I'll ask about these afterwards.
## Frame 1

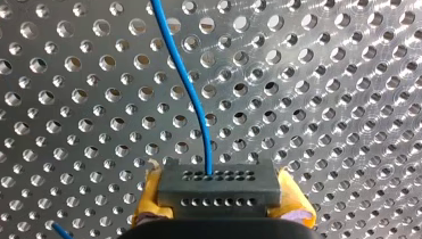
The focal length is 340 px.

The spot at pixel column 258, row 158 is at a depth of 0.245 m.
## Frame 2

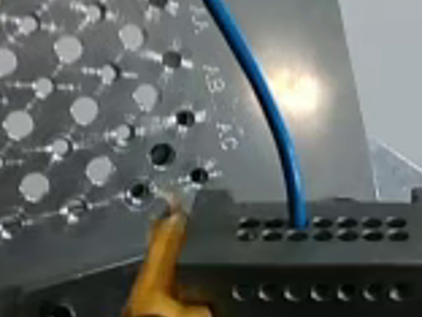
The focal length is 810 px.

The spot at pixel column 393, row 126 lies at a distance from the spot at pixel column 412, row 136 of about 0.010 m.
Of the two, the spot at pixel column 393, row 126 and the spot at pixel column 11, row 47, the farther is the spot at pixel column 393, row 126.
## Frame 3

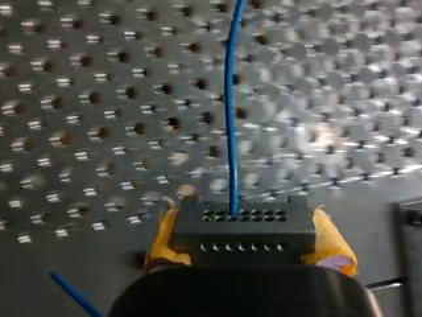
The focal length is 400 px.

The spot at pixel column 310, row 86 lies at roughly 0.234 m from the camera.
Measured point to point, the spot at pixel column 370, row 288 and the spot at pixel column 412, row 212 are 0.055 m apart.
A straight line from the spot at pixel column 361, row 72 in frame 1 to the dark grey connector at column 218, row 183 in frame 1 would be 0.150 m long.
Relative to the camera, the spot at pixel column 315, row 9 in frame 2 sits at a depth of 0.277 m.
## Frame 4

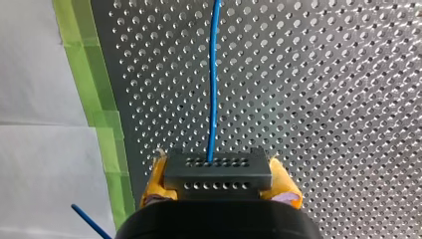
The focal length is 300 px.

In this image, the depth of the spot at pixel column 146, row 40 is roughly 0.390 m.
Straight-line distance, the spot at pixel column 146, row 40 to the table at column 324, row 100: 0.251 m.
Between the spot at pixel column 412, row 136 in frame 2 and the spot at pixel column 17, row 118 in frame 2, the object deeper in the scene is the spot at pixel column 412, row 136 in frame 2.
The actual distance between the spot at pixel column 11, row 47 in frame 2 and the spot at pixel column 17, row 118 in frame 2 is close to 0.022 m.
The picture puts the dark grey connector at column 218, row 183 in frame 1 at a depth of 0.117 m.
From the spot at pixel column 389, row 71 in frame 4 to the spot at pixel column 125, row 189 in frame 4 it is 0.426 m.
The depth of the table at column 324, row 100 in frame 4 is 0.408 m.
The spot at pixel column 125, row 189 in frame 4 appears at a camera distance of 0.502 m.
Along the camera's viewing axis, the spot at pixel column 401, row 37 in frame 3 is 0.237 m out.
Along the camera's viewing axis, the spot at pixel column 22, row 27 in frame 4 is 0.397 m out.
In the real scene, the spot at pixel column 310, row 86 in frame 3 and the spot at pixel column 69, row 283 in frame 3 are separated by 0.179 m, point to point.
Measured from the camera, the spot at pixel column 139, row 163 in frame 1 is 0.241 m away.
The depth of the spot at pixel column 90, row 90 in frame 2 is 0.264 m.
